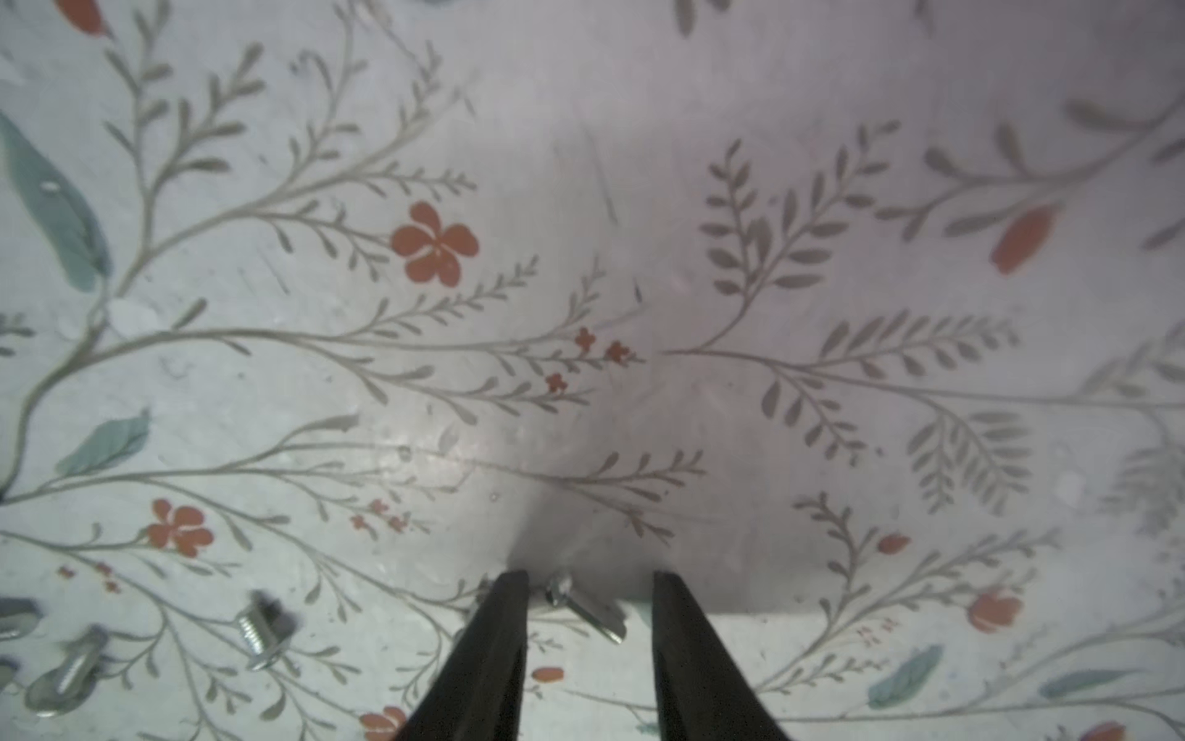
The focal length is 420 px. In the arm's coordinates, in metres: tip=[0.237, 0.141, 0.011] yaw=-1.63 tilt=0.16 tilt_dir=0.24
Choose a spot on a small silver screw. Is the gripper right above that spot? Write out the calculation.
Small silver screw: pixel (261, 639)
Going straight down, the gripper lands at: (590, 596)
Offset right in the picture ~ -0.077 m
Offset up in the picture ~ -0.012 m
Picture right, in the arm's axes = (cos(yaw), sin(yaw)) = (cos(-1.63), sin(-1.63)) = (-0.059, -0.998)
Picture up, in the arm's axes = (-sin(yaw), cos(yaw)) = (0.998, -0.059)
Move = offset right * picture right + offset up * picture up = -0.077 * (-0.059, -0.998) + (-0.012) * (0.998, -0.059) = (-0.007, 0.078) m
New position = tip + move = (0.237, 0.141) + (-0.007, 0.078) = (0.230, 0.219) m
Distance to move = sqrt((-0.007)**2 + 0.078**2) = 0.078 m
Lined up (within 0.02 m)? 0.078 >= 0.02, so no
